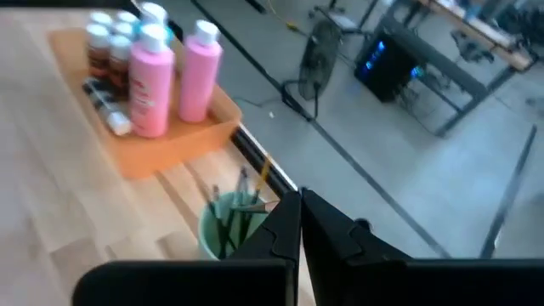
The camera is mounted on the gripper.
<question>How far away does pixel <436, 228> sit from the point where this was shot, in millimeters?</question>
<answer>1792 mm.</answer>
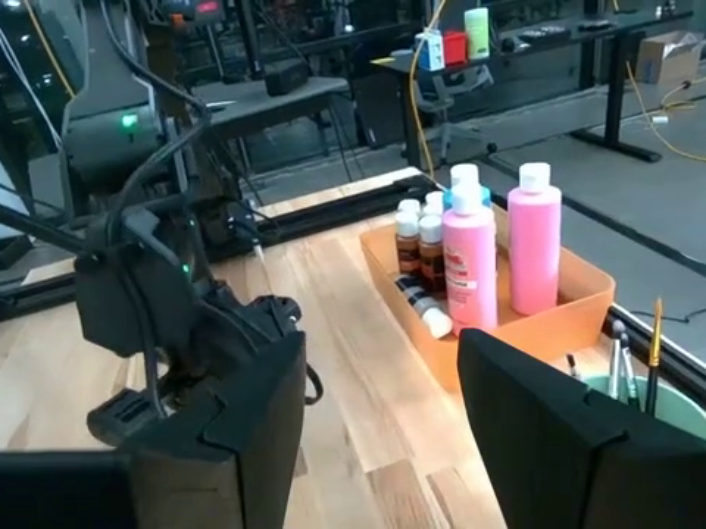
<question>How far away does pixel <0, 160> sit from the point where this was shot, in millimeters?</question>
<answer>3060 mm.</answer>
